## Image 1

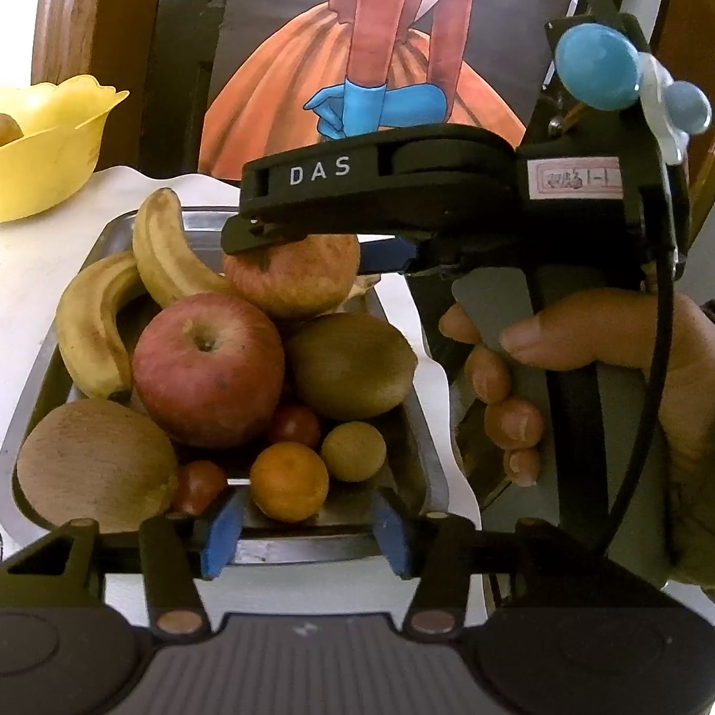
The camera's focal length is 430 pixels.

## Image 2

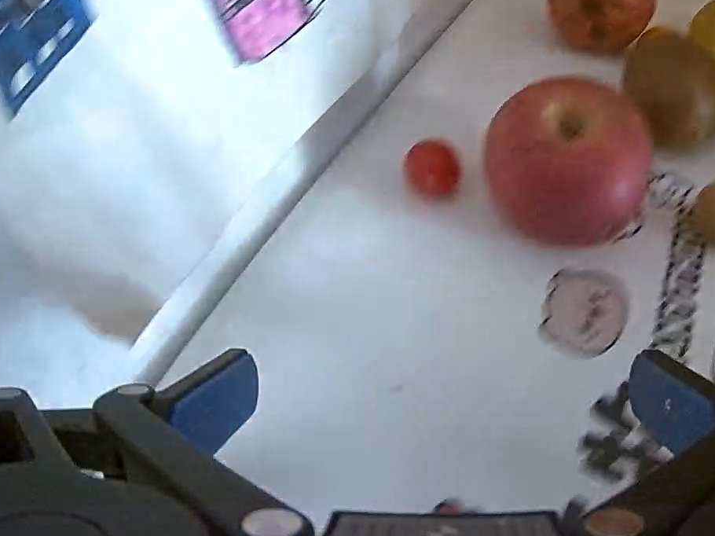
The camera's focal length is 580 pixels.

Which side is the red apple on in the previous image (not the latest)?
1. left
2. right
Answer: 1.
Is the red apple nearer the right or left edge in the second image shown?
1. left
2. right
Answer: 2.
